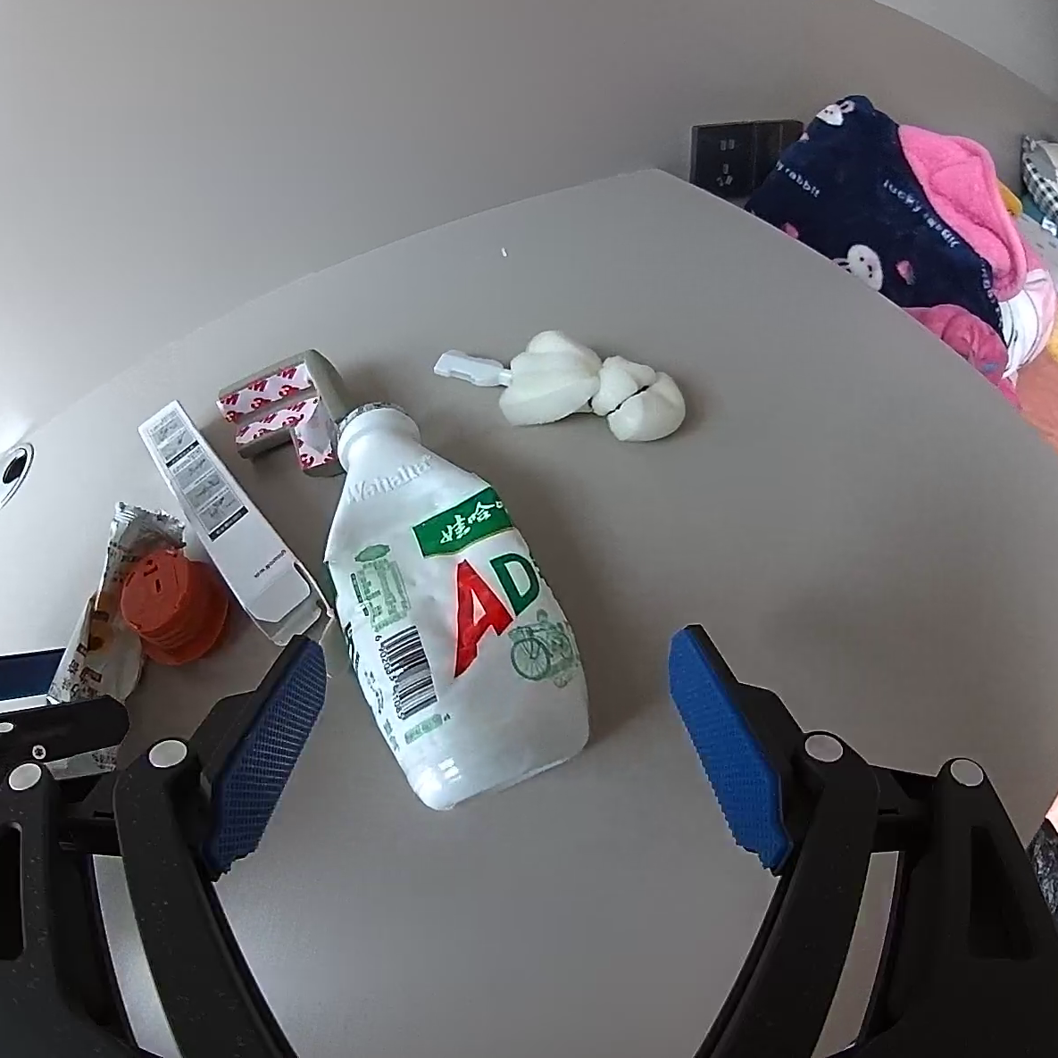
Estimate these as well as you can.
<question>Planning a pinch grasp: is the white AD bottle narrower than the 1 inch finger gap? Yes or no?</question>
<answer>no</answer>
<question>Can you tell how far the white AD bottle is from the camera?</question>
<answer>roughly 6.2 inches</answer>
